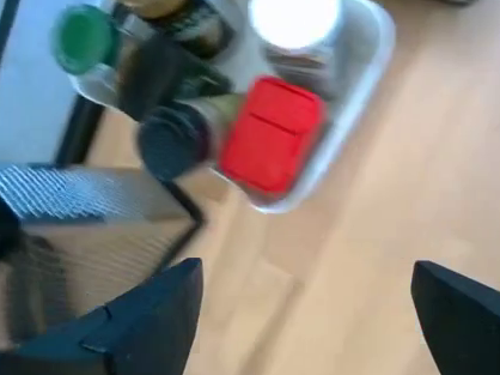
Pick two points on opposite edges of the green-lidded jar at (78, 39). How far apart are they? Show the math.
True span ≈ 4.0 cm
Edges: (56, 38), (118, 42)
Apparent span = √((118 - 56)² + (42 - 38)²) = 62 px
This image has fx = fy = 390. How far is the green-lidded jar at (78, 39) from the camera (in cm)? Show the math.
Distance from the camera = focal length × true span / apparent span = 390 × 4.0 / 62 = 25.2 cm
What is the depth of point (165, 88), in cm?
25.3
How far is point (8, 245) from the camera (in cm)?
17.9
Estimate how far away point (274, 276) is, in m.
0.32
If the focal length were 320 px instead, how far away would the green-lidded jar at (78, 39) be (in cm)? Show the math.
Distance from the camera = focal length × true span / apparent span = 320 × 4.0 / 62 = 20.6 cm
